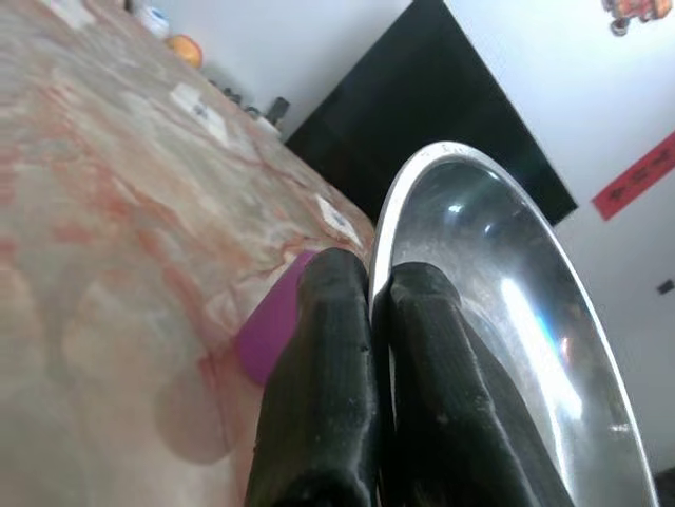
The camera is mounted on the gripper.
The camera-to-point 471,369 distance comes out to six centimetres.
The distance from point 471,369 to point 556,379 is eighteen centimetres.
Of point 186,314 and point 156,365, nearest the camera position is point 156,365.
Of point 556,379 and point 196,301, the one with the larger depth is point 196,301.
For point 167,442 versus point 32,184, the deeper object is point 32,184.
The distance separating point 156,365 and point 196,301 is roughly seven centimetres.
